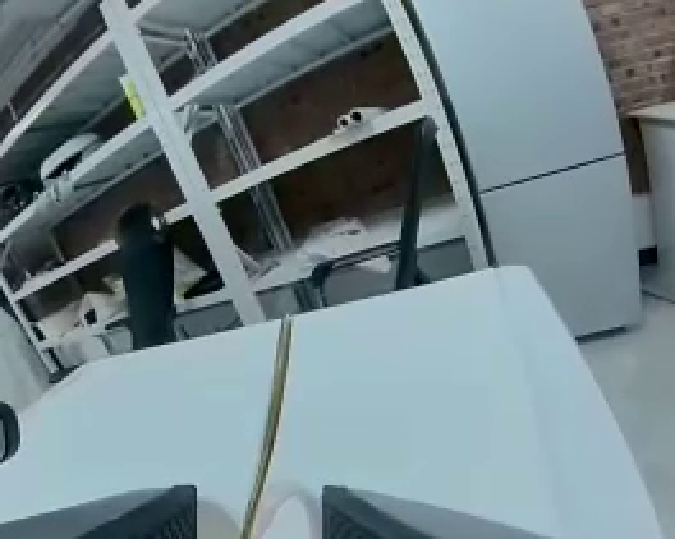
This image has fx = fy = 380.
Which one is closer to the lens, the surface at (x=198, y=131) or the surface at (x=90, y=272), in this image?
the surface at (x=198, y=131)
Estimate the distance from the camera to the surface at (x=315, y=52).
around 5.5 ft
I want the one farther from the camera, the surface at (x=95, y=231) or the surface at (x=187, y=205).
the surface at (x=95, y=231)
